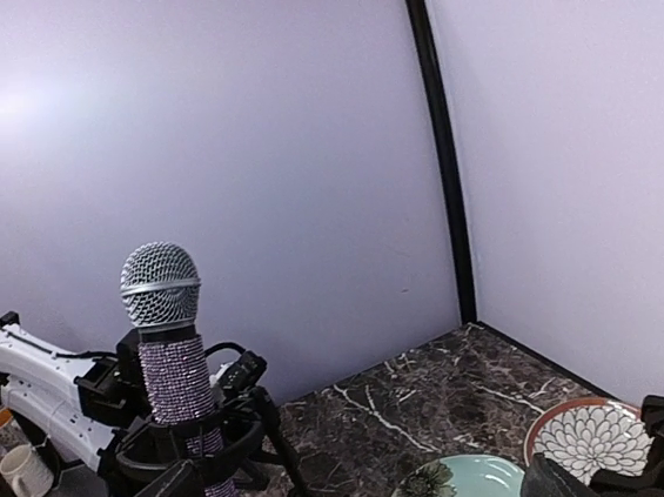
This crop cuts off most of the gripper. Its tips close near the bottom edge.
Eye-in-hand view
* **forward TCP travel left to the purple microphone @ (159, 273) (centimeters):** 12.4
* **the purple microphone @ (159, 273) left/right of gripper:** left
